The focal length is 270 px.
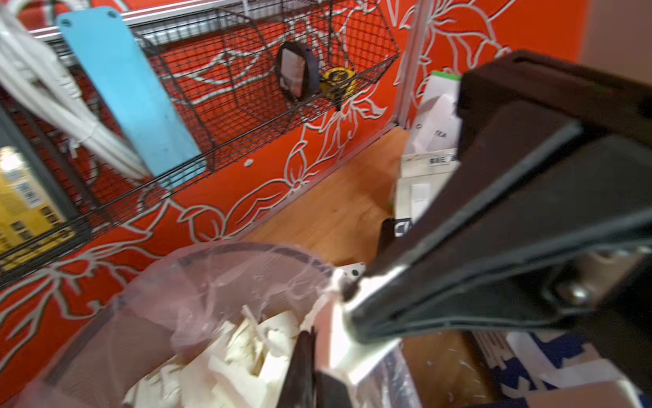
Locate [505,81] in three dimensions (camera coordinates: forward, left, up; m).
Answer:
(0.092, -0.061, 0.039)

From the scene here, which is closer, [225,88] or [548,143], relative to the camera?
[548,143]

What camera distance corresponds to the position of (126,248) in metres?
0.423

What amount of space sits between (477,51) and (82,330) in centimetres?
88.0

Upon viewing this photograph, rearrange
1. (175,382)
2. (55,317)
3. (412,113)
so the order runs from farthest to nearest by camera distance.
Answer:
(412,113)
(55,317)
(175,382)

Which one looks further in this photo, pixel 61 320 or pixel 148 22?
pixel 61 320

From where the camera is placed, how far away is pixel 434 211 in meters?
0.077

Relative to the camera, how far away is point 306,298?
23.8 cm

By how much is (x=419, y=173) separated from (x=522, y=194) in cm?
30.2

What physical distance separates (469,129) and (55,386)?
0.274 meters

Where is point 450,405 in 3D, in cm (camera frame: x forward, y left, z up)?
(39.6, -17.3, -26.4)

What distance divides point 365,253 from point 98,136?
1.503 ft

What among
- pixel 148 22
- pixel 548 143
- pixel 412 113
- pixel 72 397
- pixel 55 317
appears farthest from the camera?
pixel 412 113

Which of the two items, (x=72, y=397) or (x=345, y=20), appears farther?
(x=345, y=20)

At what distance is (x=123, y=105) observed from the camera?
0.232 metres

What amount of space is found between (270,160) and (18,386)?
1.715 feet

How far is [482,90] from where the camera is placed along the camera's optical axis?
98mm

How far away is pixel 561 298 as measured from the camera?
8.7 centimetres

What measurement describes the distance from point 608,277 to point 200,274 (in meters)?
0.239

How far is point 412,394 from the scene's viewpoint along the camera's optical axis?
0.552ft

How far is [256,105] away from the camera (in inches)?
18.42

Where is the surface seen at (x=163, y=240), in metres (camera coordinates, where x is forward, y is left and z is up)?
(0.468, 0.294, -0.061)

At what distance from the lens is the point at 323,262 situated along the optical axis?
8.94 inches
